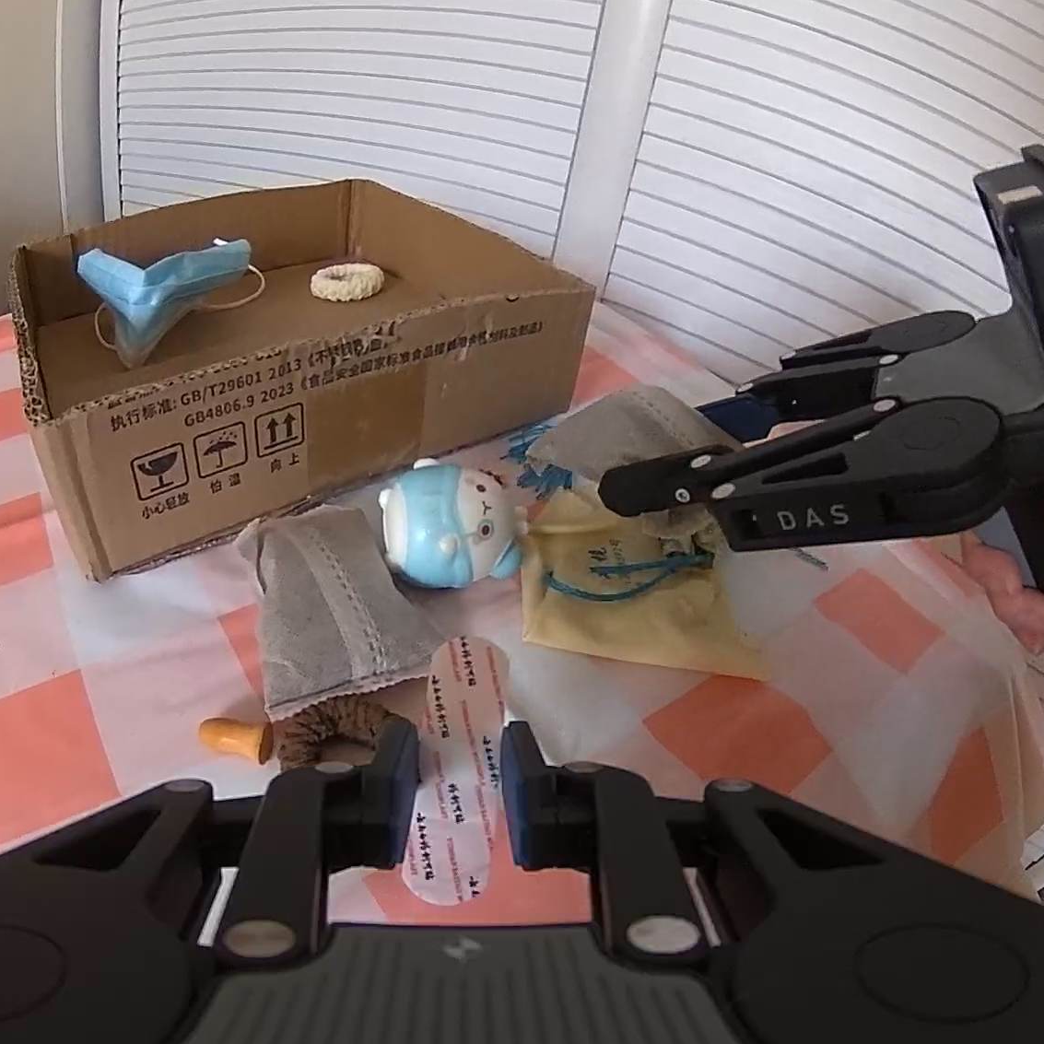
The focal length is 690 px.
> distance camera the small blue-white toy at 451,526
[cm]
23.7cm
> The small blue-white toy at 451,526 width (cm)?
5.3cm
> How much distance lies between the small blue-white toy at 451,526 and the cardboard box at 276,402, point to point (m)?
0.079m
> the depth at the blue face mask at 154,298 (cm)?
30.7cm
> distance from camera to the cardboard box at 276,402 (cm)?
24.1cm
